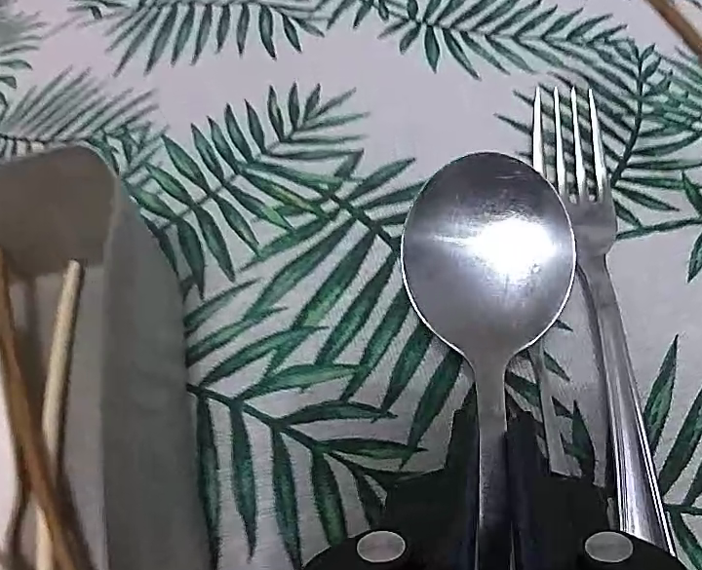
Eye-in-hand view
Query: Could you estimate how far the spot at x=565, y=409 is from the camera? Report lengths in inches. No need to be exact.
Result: The depth is 6 inches.
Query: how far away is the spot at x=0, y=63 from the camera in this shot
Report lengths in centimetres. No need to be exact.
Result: It's about 29 centimetres away.
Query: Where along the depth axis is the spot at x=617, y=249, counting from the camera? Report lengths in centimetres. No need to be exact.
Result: Somewhere near 17 centimetres.
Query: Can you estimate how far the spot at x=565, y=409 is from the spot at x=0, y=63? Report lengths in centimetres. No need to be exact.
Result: That's roughly 34 centimetres.
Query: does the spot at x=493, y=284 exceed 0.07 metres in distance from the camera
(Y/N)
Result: Y
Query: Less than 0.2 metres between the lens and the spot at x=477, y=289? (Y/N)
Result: Y
